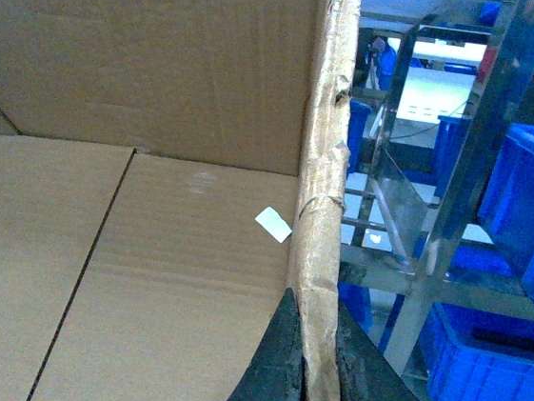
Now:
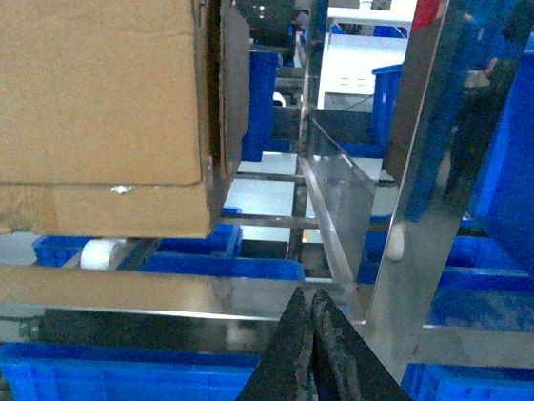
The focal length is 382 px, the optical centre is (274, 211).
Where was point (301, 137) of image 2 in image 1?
[373, 162]
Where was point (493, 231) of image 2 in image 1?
[499, 243]
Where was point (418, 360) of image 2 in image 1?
[439, 299]
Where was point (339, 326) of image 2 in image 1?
on the gripper
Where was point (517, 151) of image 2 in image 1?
[517, 196]
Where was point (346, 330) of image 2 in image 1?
on the gripper
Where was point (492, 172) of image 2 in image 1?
[504, 207]
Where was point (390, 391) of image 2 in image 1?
on the gripper
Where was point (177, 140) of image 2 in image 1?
hidden
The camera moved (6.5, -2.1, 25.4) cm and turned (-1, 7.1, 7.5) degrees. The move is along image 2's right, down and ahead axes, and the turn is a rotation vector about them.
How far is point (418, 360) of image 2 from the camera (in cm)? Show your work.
Same point in image 1: (439, 299)
Lens distortion: small
Corrected for the turn = (439, 299) rotated by (1, -7.1, -7.5) degrees = (394, 270)
Parallax in y = 270 - 360 = -90 px
Pixels from centre = 270 - 211 = 59 px
Depth = (focal length × move down - pixels from centre × move ahead) / parallax = (382 × (-2.1) - 59 × 25.4) / (-90) = (-802.2 - 1498.6) / (-90) = -2300.8 / (-90) = 25.6 cm
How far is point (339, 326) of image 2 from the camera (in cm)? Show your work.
Same point in image 1: it moves with the camera, so can't triangulate
Depth ≈ 8.0 cm
